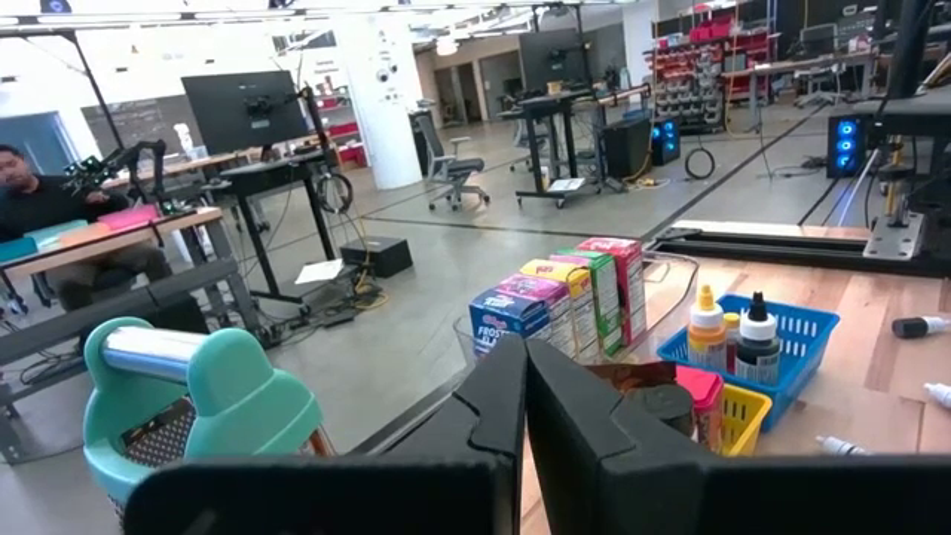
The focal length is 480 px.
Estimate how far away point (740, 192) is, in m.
3.138
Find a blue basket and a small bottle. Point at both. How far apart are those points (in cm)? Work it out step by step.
Blue basket: at (804, 324), depth: about 47.1 cm
Small bottle: at (758, 347), depth: about 40.6 cm
Offset in the image plane: about 8.5 cm
Depth offset = 47.1 - 40.6 = 6.5 cm
Straight-line distance = sqrt(offset in the image plane^2 + depth offset^2) = sqrt(8.5^2 + 6.5^2) = 10.7 cm
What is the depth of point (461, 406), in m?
0.072
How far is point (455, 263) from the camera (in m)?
3.183
